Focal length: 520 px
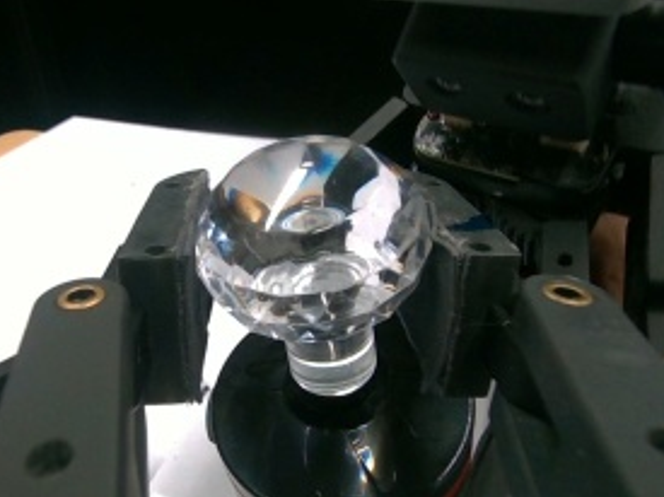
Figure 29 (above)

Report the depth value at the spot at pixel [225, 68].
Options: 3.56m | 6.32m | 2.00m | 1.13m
1.13m

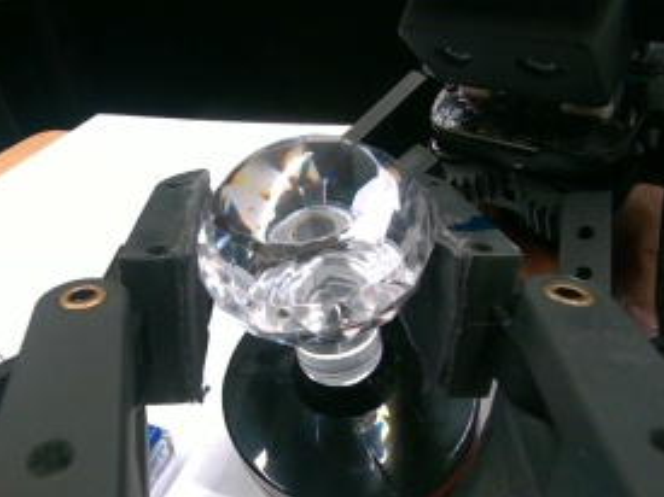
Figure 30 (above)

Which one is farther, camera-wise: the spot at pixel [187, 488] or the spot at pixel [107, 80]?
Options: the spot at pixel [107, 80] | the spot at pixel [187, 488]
the spot at pixel [107, 80]

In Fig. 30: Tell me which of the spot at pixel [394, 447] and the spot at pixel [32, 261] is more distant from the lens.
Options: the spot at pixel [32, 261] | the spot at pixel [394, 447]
the spot at pixel [32, 261]

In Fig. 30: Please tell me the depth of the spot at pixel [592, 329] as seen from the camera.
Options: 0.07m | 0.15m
0.07m

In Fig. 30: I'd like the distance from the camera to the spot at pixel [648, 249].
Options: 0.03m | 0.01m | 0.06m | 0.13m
0.13m

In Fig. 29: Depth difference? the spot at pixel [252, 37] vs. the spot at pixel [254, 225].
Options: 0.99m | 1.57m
0.99m

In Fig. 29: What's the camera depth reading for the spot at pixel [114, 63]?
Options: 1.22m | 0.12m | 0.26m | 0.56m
1.22m

